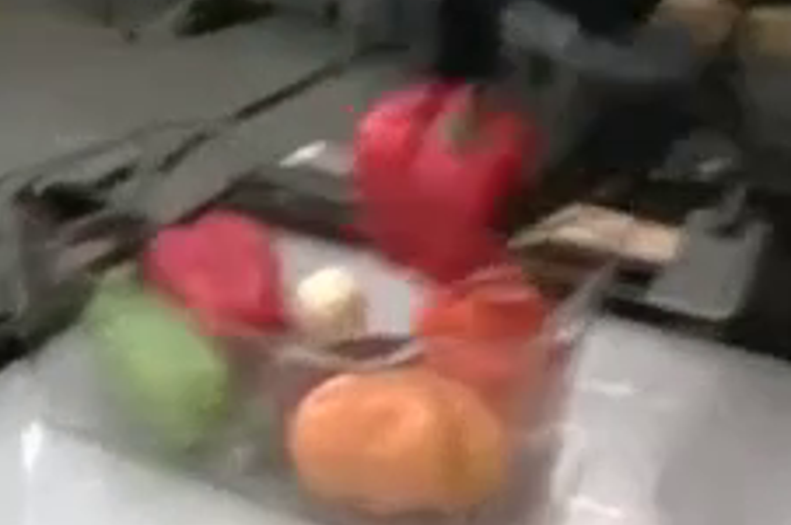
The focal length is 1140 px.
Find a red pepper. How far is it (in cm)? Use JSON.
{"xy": [211, 253], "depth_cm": 55.1}
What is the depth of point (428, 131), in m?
0.476
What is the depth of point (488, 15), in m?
0.480
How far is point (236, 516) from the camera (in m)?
0.484
